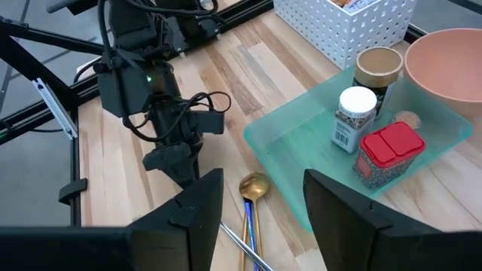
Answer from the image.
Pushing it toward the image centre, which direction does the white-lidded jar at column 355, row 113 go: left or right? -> left
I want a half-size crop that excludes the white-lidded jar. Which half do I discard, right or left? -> right
